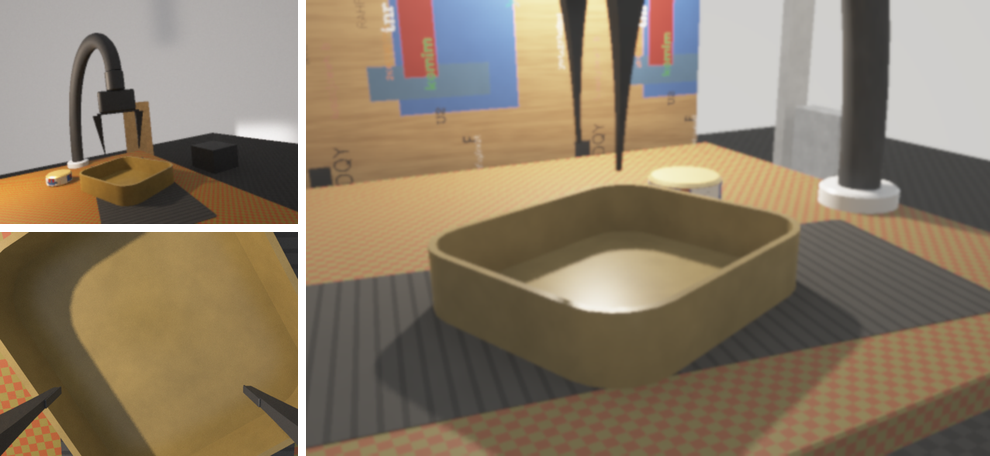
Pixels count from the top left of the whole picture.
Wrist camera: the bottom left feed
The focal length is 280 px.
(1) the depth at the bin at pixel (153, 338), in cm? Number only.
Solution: 26.2
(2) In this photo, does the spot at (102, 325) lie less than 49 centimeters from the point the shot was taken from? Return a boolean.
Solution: True
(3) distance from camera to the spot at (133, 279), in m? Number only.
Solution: 0.254
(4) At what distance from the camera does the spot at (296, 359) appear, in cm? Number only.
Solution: 26.4
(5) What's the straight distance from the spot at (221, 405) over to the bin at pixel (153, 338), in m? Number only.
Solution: 0.094
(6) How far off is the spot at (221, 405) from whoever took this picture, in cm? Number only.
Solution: 27.2
